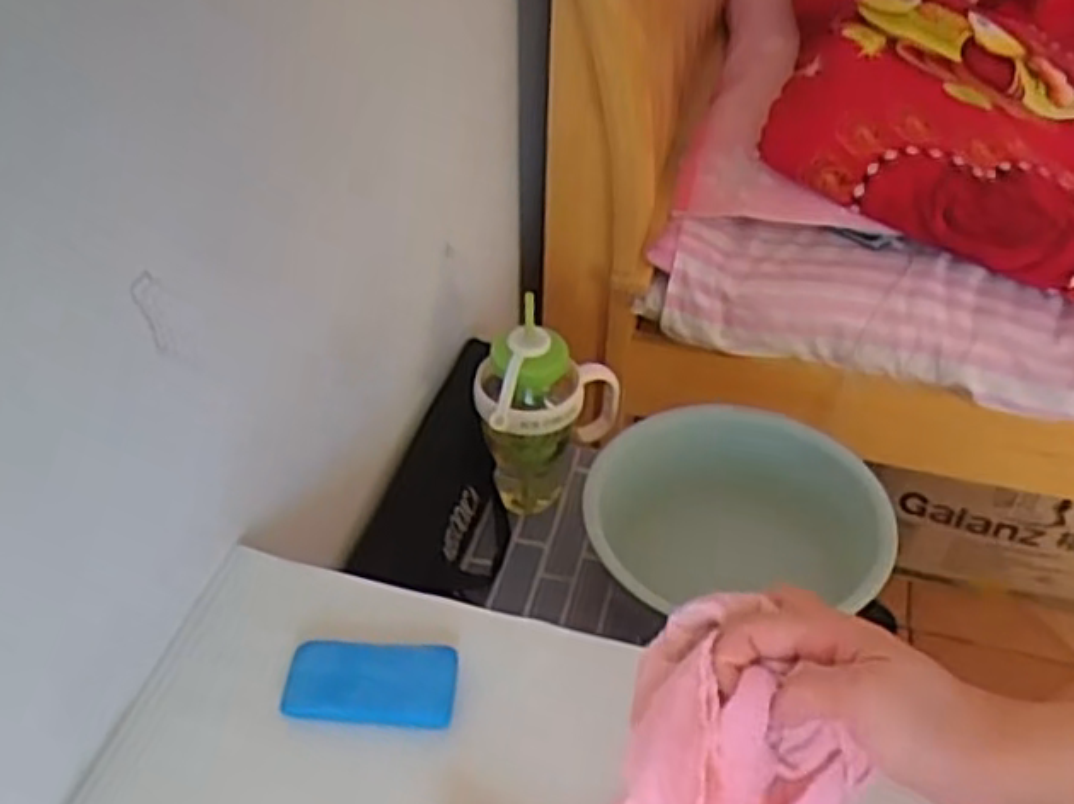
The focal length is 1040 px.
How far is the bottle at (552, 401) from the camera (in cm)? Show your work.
Edges: (612, 371), (504, 508)
True span ~ 17.8 cm
Apparent span = sqrt((612 - 504)**2 + (508 - 371)**2) = 174 px
Depth = focal length * true span / apparent span = 1040 * 17.8 / 174 = 106.4 cm
